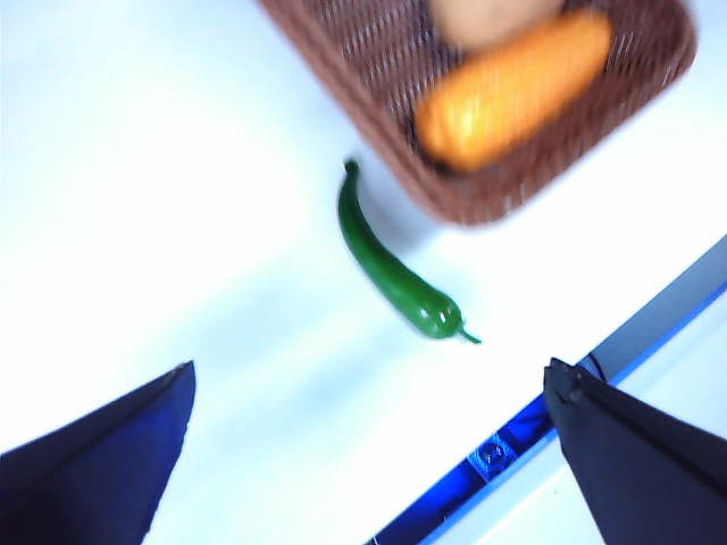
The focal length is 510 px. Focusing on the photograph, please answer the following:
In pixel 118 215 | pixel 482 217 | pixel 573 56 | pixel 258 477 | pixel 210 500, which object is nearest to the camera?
pixel 210 500

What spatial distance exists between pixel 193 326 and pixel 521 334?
23.6 cm

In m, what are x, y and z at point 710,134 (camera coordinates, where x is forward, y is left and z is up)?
(0.409, -0.267, 0.110)

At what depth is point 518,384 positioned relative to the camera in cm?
36.2

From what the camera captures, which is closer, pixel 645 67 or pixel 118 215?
pixel 645 67

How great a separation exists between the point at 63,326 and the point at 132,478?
1.153 ft

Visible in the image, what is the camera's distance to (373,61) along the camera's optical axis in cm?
36.5

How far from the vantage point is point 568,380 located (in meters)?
0.099

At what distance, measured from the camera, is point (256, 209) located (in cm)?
39.5

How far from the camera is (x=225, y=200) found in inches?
15.63

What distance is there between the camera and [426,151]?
30.9cm

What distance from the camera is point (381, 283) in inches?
13.43

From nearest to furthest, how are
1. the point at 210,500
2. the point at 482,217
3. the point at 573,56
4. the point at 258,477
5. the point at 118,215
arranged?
1. the point at 210,500
2. the point at 482,217
3. the point at 573,56
4. the point at 258,477
5. the point at 118,215

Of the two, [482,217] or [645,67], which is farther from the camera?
[645,67]

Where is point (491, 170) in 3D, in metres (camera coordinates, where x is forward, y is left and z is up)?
(0.289, -0.067, 0.057)

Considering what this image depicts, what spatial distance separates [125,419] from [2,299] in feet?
1.241

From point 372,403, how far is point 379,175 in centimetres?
16.9

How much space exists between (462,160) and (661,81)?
0.130 meters

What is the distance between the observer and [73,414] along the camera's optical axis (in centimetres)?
36.1

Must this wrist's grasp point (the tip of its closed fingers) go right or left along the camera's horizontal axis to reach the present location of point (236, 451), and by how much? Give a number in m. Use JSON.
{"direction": "left", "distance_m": 0.026}

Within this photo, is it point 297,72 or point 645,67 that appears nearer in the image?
point 645,67

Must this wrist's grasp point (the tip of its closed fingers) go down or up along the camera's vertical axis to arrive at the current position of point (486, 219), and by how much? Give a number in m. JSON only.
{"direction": "up", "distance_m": 0.055}

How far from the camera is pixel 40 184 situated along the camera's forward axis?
402 mm

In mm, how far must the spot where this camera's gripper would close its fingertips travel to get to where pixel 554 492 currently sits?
58

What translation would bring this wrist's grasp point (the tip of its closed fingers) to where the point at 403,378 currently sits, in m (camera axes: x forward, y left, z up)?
(0.230, -0.022, -0.047)

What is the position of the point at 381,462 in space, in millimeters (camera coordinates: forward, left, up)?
(351, -6, -129)
